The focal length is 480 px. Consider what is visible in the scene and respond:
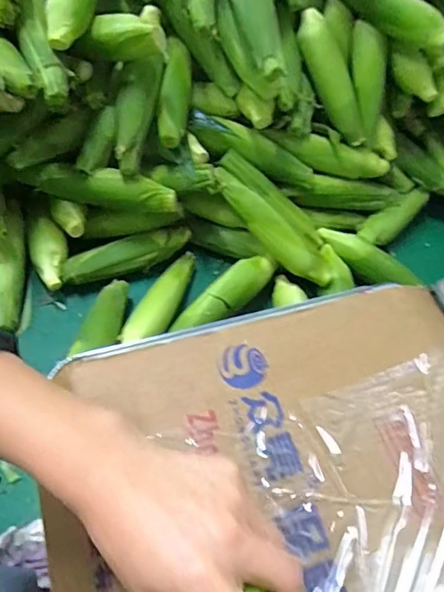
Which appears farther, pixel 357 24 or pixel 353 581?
pixel 357 24

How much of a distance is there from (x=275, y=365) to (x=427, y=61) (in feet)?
2.097

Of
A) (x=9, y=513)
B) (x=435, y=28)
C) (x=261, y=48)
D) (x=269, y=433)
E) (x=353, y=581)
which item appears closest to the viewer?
(x=353, y=581)

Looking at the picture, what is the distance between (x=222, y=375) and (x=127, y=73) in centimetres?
49.1

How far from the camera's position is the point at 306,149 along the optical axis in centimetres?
80.1

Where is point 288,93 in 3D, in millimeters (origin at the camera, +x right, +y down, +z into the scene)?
(104, -317, 752)

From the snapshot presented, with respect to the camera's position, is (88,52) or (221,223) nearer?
(88,52)

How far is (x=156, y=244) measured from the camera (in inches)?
30.39

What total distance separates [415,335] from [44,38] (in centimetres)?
58.4

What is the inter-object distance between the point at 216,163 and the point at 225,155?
2.2 centimetres

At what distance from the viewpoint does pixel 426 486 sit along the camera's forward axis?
0.371m

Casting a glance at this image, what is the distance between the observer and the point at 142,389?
0.392m

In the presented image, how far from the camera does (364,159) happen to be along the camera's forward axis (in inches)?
31.53

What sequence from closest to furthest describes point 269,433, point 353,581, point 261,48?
point 353,581
point 269,433
point 261,48

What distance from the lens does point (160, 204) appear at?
725mm

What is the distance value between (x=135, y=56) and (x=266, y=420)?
0.524m

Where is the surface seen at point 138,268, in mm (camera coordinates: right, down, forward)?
(-135, -44, 785)

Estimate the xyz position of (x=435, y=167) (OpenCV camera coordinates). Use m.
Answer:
(0.388, -0.234, 0.869)

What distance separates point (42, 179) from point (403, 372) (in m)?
0.589

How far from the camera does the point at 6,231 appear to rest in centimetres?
71.0

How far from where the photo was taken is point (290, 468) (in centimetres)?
36.9

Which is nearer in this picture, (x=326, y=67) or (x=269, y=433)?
(x=269, y=433)

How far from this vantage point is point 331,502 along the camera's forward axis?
357mm
